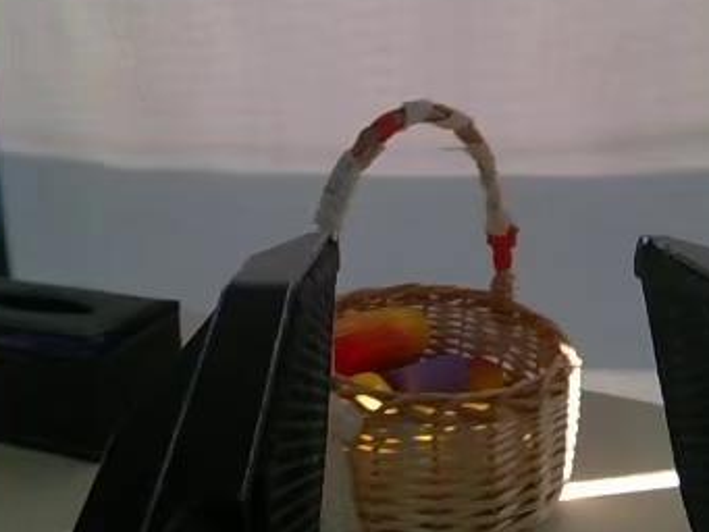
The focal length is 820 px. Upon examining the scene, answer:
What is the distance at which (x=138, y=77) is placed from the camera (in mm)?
1040

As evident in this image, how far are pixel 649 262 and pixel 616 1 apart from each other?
77.3 centimetres

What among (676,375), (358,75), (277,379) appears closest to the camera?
(277,379)

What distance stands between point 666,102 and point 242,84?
19.12 inches

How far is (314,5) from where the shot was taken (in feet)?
2.98

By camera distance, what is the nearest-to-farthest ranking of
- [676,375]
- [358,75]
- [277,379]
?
[277,379]
[676,375]
[358,75]

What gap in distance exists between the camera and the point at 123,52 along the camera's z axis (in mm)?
1034

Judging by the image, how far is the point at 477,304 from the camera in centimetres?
61.2

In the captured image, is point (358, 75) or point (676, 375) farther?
point (358, 75)

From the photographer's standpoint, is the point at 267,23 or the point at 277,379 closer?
the point at 277,379

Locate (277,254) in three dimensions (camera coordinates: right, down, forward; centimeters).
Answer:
(-0.8, -0.1, 8.8)

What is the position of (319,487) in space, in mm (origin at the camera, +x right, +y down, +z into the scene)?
(-4, 22, 84)

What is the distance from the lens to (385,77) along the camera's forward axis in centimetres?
90.7

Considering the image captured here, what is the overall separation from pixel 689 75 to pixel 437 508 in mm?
545

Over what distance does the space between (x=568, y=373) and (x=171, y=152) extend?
0.71m

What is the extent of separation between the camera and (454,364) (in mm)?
586

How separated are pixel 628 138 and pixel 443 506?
518mm

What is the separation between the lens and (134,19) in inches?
39.72

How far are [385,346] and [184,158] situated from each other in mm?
560

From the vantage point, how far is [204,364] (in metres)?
0.07

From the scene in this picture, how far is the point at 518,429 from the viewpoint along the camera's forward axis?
46.3cm

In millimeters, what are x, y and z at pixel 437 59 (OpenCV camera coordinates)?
(90, -225, 878)

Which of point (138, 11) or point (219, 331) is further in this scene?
point (138, 11)
